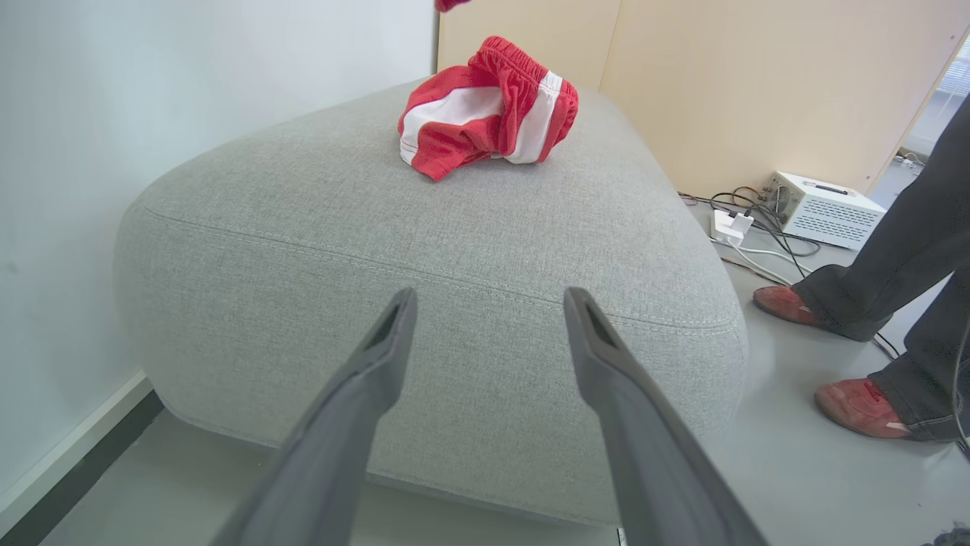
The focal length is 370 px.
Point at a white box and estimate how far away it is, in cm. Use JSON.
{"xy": [822, 209], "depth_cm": 125.0}
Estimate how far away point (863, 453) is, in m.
0.565
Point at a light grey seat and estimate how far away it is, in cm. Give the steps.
Position in the image: (378, 251)
Opposite edges: (142, 194), (747, 353)
Span in pixels = √((747 - 142)² + (353 - 194)²) = 626 px
True span ≈ 49.3 cm
Depth = focal length · true span / span in pixels = 370 · 49.3 / 626 = 29.1 cm
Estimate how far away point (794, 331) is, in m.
0.827
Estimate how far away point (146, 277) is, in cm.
27.0
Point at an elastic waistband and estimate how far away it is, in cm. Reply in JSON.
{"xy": [517, 61], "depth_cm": 30.3}
